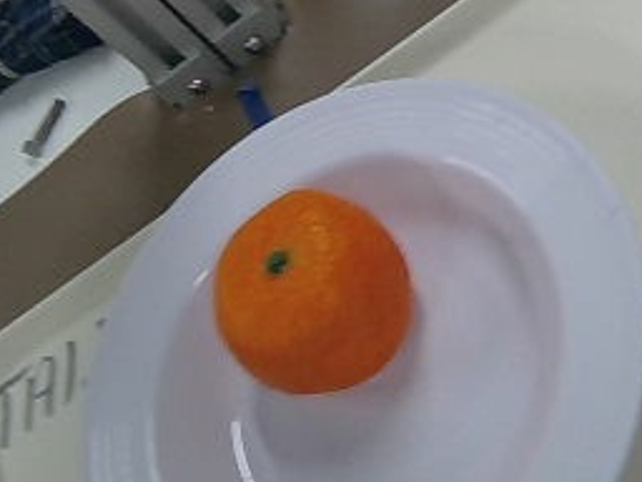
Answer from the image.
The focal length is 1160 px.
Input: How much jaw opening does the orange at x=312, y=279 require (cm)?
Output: Somewhere near 7 cm.
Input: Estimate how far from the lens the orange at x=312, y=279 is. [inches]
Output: Close to 15 in.
